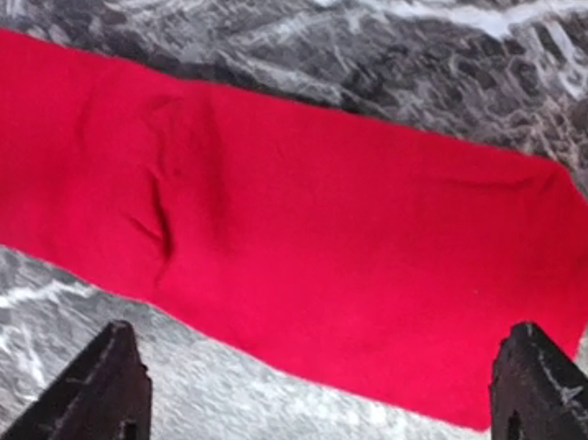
the red sock at x=368, y=255 offset from gripper (L/R):
Right: 12 millimetres
measured depth of the red sock at x=368, y=255:
151 millimetres
